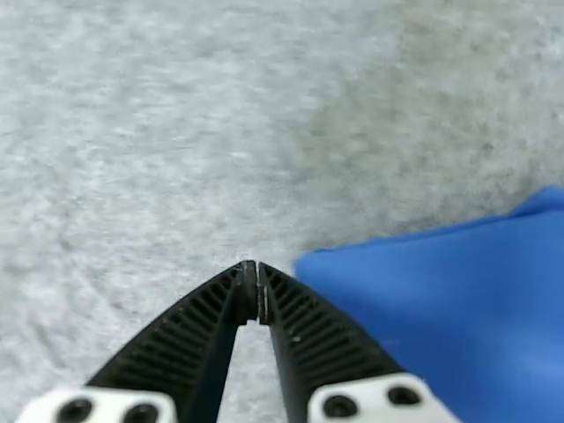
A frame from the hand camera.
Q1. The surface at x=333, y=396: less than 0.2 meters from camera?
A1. yes

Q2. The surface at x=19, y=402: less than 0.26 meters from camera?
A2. yes

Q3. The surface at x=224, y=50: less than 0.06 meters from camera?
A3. no

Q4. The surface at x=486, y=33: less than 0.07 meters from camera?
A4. no

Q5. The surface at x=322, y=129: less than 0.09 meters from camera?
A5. no

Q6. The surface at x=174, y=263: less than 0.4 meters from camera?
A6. yes

